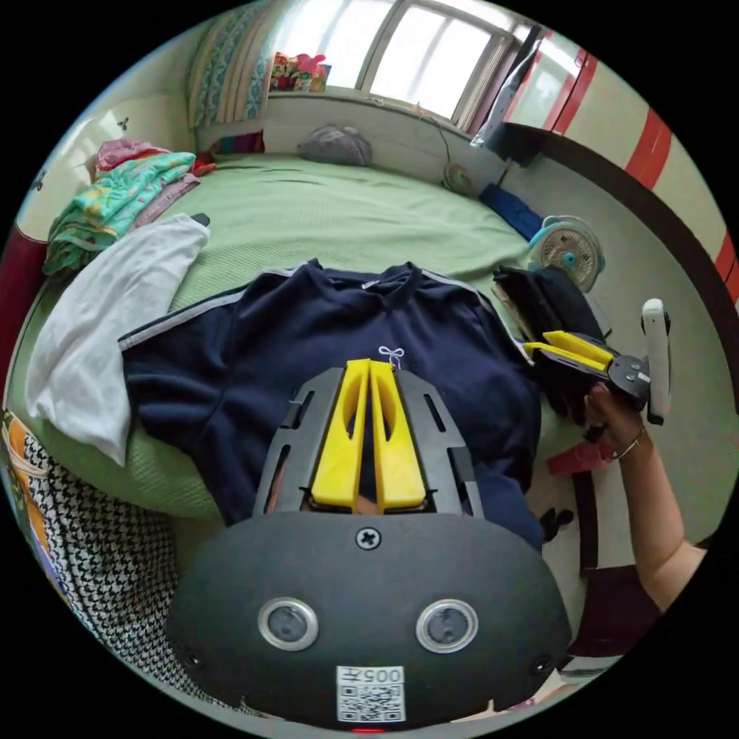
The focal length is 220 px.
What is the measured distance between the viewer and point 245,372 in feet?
0.77

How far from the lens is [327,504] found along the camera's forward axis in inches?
2.44

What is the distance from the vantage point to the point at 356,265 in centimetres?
38.3

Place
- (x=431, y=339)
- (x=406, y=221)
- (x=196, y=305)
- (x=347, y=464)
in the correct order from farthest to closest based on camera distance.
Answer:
(x=406, y=221), (x=431, y=339), (x=196, y=305), (x=347, y=464)

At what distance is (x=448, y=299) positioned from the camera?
1.198ft

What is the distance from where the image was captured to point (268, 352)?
25.5 centimetres

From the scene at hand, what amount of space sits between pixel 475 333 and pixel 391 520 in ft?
1.21

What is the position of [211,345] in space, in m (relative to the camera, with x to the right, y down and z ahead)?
(-0.209, -0.036, 0.229)

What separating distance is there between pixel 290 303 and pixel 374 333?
0.421 ft

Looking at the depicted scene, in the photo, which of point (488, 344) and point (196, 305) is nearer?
point (196, 305)

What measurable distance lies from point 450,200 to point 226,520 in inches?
58.48

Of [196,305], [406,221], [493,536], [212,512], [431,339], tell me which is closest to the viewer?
[493,536]

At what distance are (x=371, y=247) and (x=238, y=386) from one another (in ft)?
1.25

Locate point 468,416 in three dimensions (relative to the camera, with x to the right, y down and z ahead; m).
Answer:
(0.130, 0.059, 0.278)

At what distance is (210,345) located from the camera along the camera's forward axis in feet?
0.75

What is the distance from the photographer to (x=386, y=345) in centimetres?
30.9

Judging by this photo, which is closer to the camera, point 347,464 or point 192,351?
point 347,464

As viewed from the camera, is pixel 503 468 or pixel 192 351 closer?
pixel 192 351

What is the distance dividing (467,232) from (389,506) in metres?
0.91

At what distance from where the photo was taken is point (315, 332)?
0.29 m

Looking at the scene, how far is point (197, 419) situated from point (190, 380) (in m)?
0.05

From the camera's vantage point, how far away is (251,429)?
0.711ft

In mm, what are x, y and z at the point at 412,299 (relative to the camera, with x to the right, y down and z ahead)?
(65, -126, 354)
